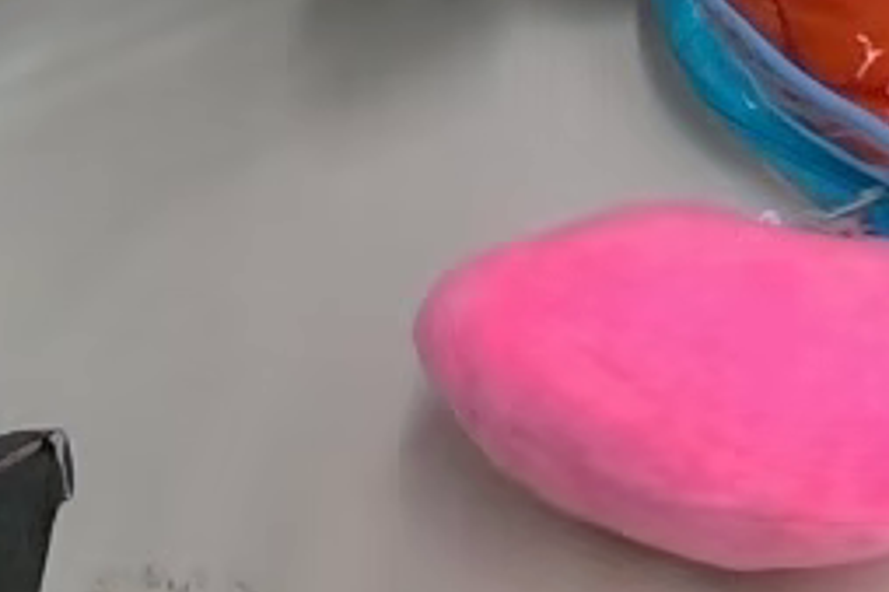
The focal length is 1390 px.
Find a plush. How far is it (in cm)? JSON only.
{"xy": [740, 390], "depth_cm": 22.2}
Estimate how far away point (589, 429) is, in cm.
22.4
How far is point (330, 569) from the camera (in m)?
0.25
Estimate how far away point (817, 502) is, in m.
0.22
